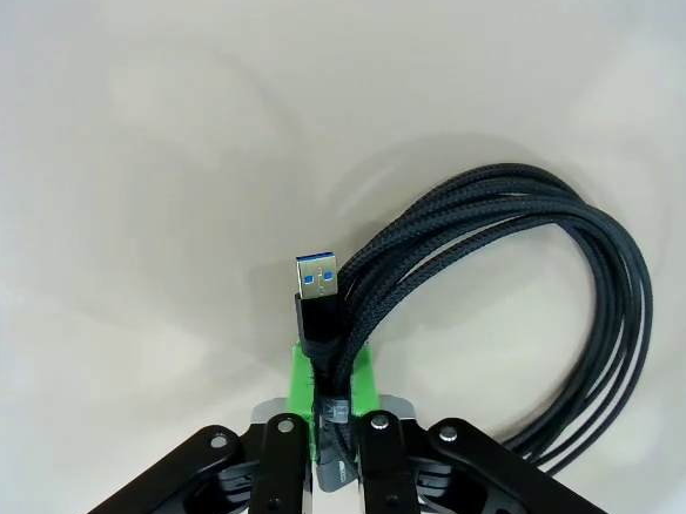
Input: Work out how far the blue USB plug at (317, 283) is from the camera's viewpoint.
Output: 128 mm
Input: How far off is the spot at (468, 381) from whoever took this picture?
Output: 170 mm
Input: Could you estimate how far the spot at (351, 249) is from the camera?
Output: 142 mm
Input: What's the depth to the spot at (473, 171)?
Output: 135 mm
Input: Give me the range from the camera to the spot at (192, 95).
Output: 118 mm
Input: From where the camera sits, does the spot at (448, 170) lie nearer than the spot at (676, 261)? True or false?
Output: true
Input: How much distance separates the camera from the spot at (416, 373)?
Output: 165 mm
